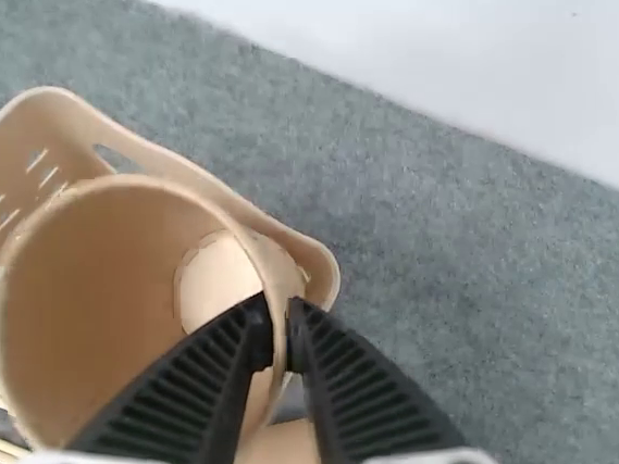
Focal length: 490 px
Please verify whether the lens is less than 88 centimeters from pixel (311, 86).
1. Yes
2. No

1. Yes

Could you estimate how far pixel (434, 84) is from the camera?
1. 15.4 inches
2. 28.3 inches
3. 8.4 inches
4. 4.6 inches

1. 15.4 inches

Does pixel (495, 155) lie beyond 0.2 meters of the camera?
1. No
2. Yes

2. Yes

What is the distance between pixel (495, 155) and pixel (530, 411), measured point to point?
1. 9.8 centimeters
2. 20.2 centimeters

2. 20.2 centimeters

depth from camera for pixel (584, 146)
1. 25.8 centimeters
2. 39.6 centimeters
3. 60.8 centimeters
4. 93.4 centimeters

2. 39.6 centimeters

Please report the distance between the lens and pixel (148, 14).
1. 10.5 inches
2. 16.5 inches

2. 16.5 inches

